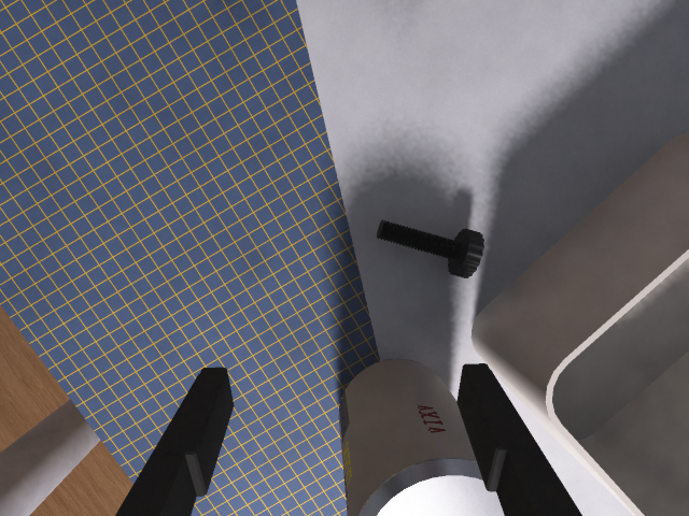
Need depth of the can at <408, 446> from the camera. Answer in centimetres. ~16.3 cm
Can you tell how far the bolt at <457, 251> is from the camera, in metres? ~0.231 m
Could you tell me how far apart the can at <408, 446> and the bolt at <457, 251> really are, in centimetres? ~11.3 cm
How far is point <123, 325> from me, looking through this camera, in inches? ~9.7 in
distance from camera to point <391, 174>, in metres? ~0.242 m
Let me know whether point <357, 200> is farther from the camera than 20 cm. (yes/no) Yes
